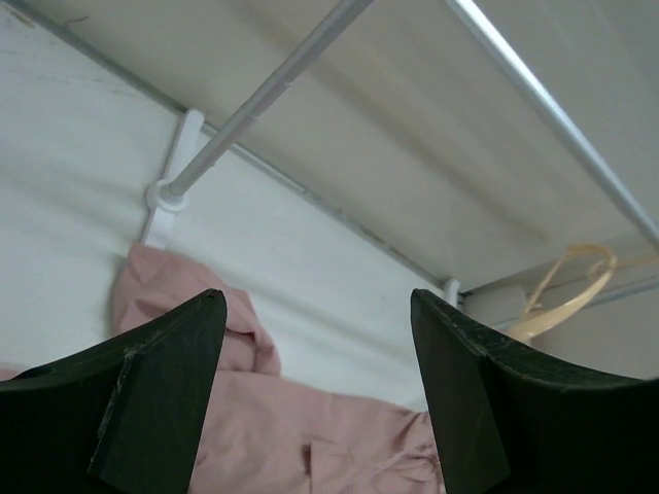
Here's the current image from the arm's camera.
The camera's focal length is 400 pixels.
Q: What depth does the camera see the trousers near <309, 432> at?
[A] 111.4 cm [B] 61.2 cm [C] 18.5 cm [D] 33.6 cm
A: [B] 61.2 cm
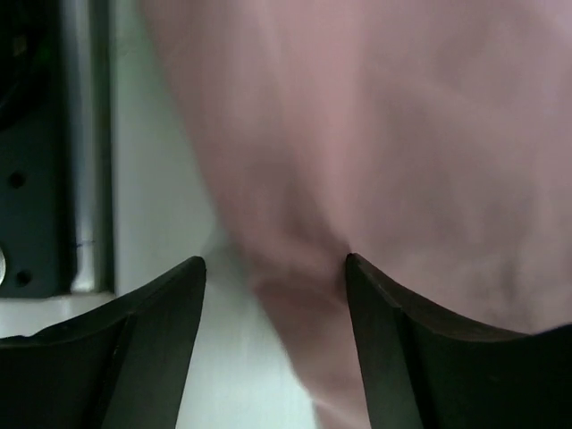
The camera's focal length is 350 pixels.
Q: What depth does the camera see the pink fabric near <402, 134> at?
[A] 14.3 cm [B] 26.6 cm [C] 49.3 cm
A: [A] 14.3 cm
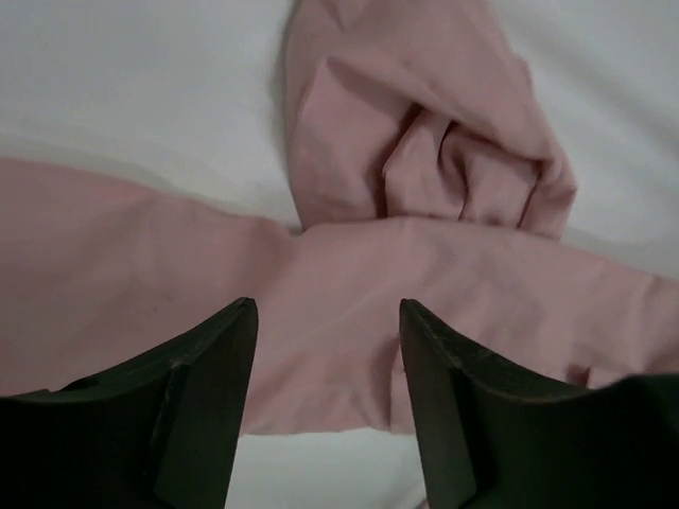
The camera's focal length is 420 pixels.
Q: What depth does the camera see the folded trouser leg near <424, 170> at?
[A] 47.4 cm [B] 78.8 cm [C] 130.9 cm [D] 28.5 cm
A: [D] 28.5 cm
